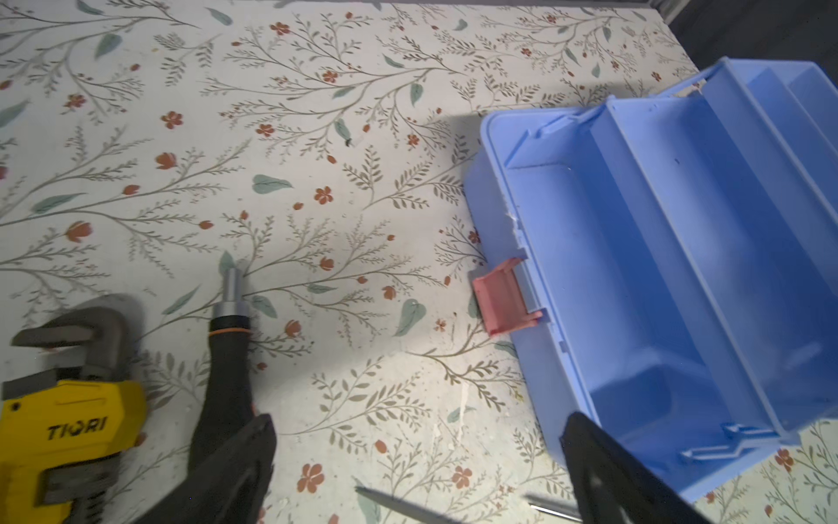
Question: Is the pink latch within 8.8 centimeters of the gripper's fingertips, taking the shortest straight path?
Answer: Nope

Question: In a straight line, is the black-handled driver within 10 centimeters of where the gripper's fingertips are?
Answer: Nope

